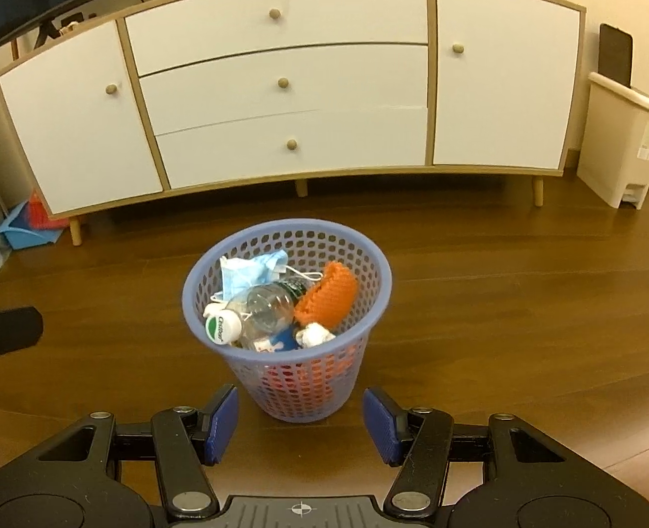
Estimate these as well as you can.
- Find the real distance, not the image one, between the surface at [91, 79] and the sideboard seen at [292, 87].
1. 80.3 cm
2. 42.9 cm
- 2
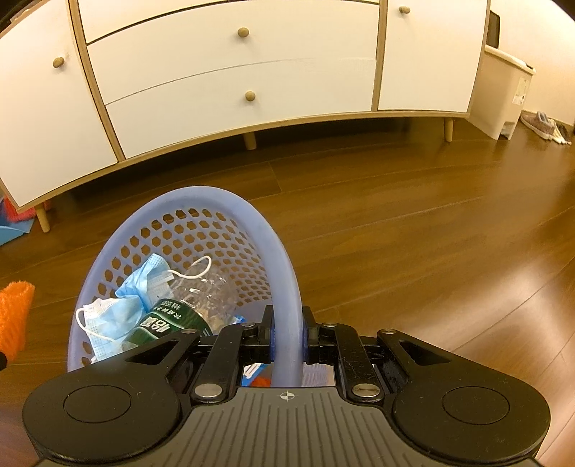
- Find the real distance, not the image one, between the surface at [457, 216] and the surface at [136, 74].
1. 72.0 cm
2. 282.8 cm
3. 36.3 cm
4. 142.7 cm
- 1
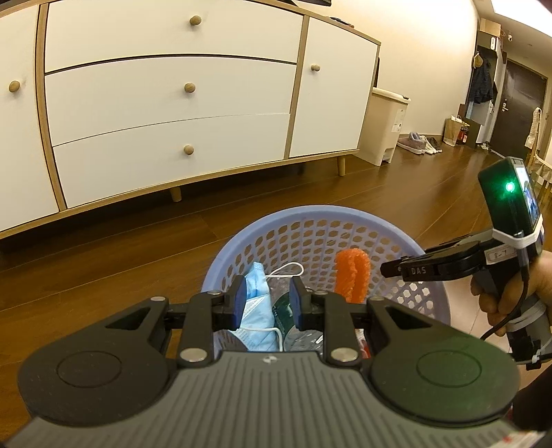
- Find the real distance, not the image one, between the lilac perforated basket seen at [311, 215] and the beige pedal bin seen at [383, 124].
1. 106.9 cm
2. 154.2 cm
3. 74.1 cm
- 1
